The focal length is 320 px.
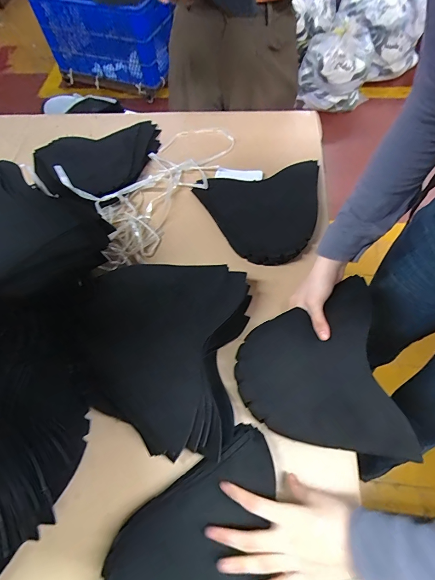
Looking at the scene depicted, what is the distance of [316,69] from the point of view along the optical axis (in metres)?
1.688

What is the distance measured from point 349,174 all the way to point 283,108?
1437mm

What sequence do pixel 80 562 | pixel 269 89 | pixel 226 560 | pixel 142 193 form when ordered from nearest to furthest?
1. pixel 226 560
2. pixel 80 562
3. pixel 142 193
4. pixel 269 89

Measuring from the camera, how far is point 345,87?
1731mm

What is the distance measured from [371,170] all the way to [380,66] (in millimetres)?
1915

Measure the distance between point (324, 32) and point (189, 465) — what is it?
2223 millimetres

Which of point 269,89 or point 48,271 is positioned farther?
point 269,89

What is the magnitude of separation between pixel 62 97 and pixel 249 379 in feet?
3.958

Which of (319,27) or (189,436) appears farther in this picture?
(319,27)

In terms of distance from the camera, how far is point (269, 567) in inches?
13.35

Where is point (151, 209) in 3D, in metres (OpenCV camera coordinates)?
(-0.138, -0.168, 0.656)

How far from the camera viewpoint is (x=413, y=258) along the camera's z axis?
51.1 centimetres

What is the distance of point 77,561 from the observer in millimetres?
413

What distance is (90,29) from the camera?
6.783ft

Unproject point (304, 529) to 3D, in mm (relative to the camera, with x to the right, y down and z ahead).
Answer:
(90, 247, 336)

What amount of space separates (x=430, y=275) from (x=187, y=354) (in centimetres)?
38.5

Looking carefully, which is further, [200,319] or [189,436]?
[200,319]

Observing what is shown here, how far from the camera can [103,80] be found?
203.9 centimetres

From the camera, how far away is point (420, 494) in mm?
1038

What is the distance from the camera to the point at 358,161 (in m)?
2.007

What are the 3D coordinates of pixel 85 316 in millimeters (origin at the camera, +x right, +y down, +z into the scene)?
(-196, 38, 470)

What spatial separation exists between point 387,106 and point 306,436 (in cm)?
221.7

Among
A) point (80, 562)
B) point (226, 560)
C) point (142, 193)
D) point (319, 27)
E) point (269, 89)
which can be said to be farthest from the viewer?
point (319, 27)
